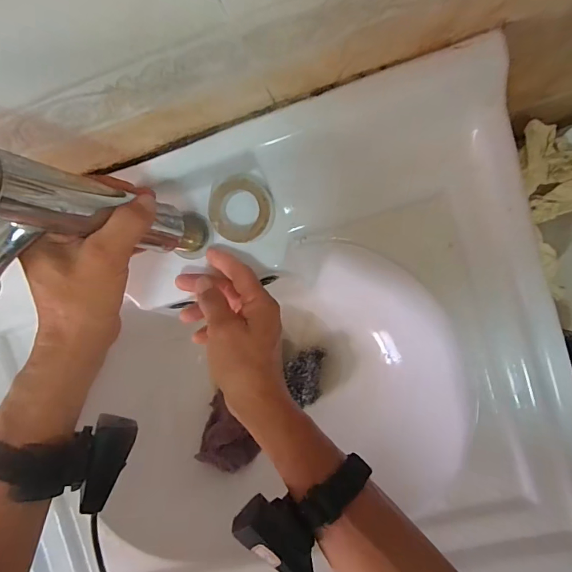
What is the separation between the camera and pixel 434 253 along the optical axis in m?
0.39

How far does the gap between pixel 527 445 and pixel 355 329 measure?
0.22m

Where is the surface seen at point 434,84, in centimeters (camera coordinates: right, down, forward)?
(12.1, -16.2, 34.0)

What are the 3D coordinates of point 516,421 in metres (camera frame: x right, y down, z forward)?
(0.218, 0.128, 0.370)

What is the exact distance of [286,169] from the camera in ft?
1.27

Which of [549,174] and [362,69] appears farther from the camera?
[549,174]

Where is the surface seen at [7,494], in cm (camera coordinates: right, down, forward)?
(-18.2, 13.8, 27.7)

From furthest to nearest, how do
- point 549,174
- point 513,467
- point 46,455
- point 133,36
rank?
point 549,174 > point 513,467 > point 46,455 > point 133,36

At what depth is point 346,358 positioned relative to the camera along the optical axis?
530mm

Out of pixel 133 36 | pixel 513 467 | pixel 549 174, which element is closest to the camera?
pixel 133 36

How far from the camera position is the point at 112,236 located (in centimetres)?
30.1

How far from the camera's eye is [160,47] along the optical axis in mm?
248

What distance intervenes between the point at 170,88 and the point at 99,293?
0.482 feet

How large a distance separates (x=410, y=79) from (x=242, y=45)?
151mm

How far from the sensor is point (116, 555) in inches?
17.93

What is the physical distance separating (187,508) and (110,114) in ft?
1.43

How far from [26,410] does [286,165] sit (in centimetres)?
27.9

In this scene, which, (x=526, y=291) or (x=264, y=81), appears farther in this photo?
(x=526, y=291)

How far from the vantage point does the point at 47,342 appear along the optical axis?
11.85 inches

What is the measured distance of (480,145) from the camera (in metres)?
0.35

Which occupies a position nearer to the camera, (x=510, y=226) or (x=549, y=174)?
(x=510, y=226)

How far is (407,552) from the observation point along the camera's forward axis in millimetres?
281

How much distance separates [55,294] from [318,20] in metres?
0.25
